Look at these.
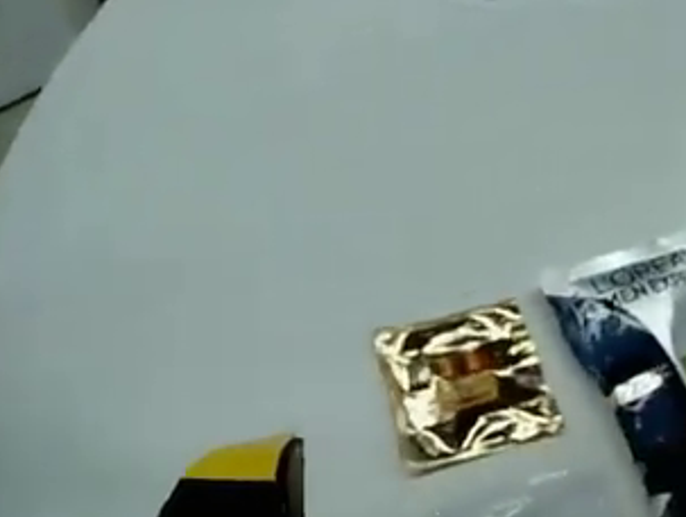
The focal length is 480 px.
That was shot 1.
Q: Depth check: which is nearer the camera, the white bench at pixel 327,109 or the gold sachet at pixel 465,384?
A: The gold sachet.
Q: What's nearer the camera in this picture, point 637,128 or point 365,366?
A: Point 365,366.
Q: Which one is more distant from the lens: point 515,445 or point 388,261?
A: Point 388,261.
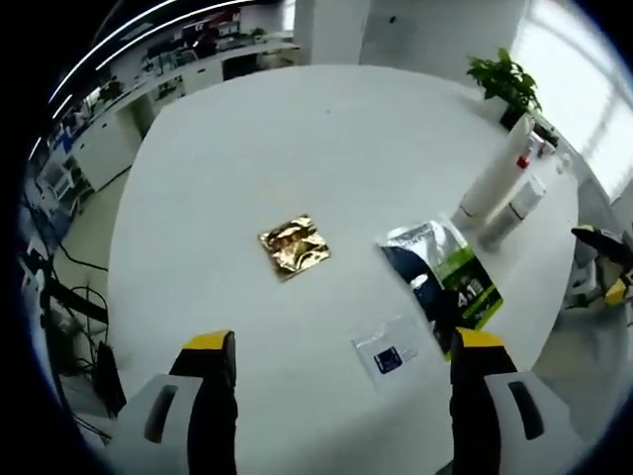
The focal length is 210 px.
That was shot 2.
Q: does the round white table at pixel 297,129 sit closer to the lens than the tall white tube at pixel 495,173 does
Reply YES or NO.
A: NO.
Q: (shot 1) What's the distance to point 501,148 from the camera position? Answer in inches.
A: 10.3in.
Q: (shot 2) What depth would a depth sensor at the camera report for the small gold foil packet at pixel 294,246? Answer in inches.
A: 8.8in.
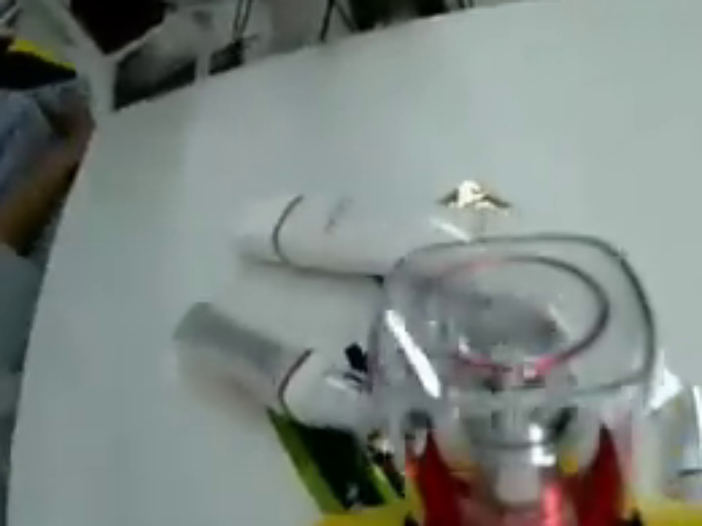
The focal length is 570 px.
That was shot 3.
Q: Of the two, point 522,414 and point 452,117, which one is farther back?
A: Point 452,117.
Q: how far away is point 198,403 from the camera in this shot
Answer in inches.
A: 11.1in.
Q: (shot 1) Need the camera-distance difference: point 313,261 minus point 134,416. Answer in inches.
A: 1.4in.
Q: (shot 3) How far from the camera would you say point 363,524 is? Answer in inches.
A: 4.0in.
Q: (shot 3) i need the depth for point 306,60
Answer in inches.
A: 20.9in.
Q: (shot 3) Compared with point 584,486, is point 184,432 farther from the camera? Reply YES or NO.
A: YES.
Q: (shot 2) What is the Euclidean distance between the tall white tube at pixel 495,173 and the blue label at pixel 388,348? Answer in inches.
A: 8.5in.
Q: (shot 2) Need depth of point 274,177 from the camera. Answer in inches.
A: 10.8in.
